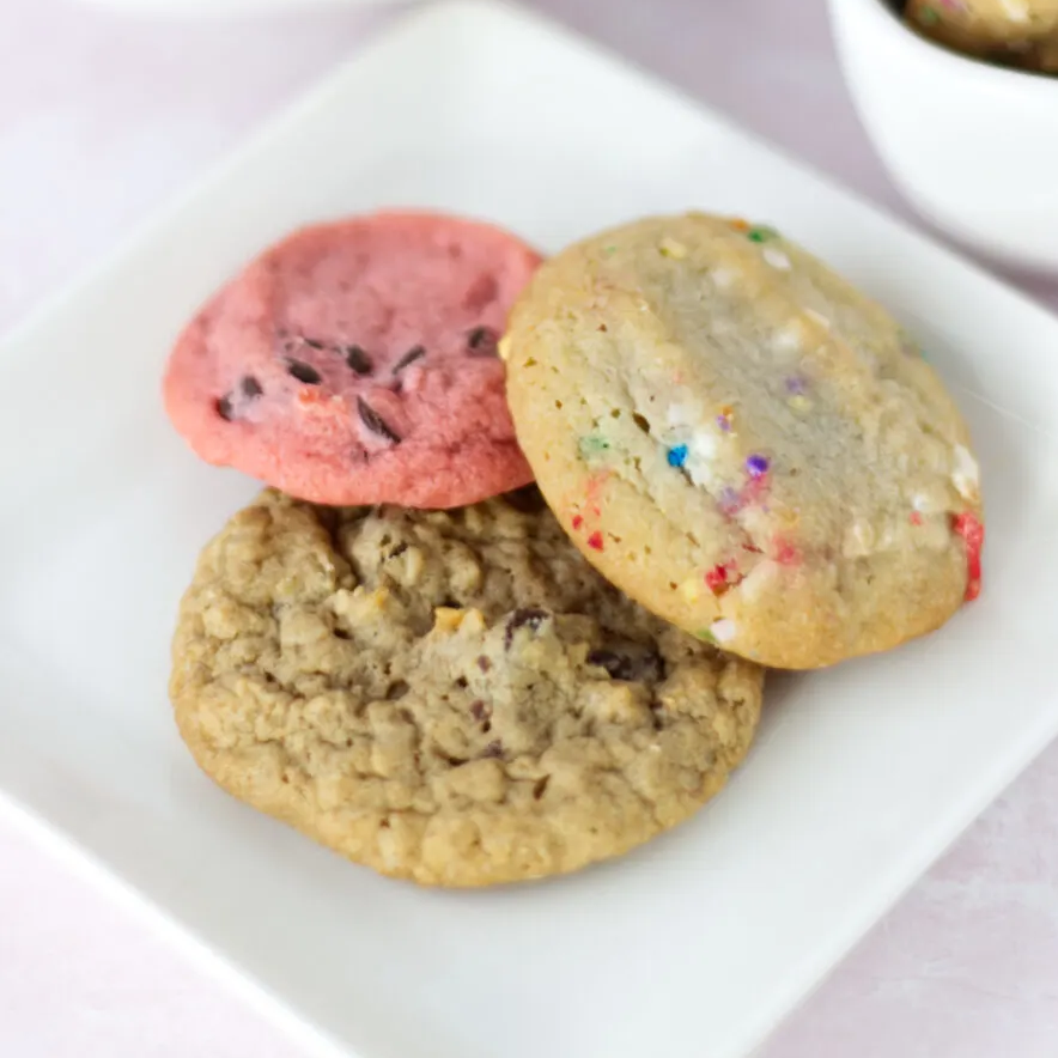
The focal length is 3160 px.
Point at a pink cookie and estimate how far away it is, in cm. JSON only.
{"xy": [362, 363], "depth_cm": 40.9}
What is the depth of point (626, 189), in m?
0.450
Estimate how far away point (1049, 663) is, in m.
0.383
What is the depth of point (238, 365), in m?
0.406
